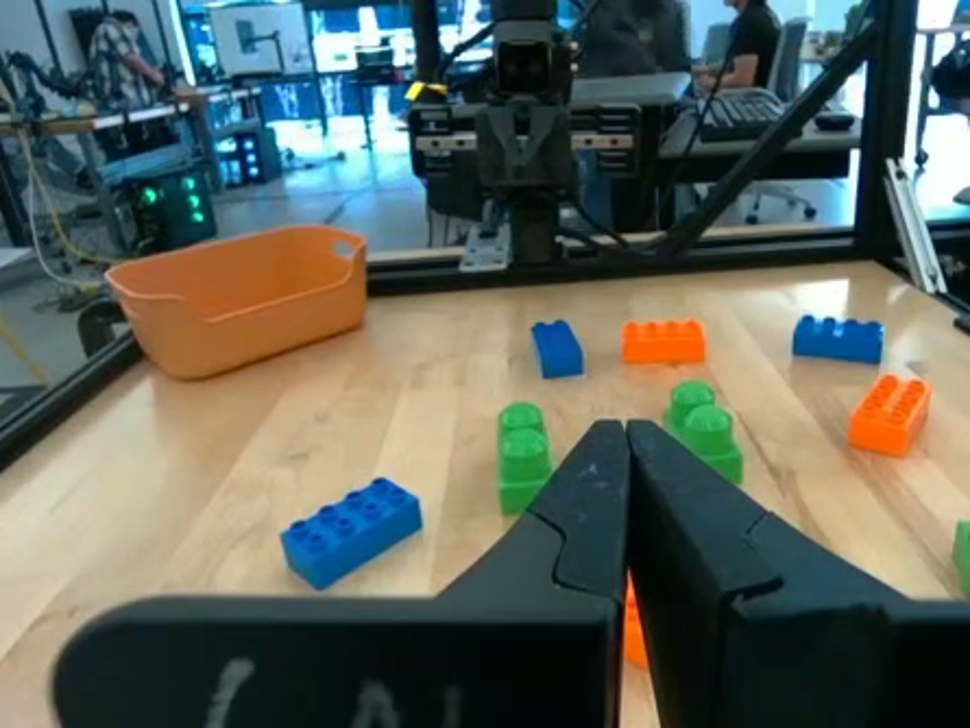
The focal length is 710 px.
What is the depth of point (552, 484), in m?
0.083
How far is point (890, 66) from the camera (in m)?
0.679
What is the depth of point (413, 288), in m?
0.750
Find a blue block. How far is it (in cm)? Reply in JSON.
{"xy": [336, 541], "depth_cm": 34.1}
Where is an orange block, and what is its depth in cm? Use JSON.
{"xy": [888, 419], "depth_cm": 40.9}
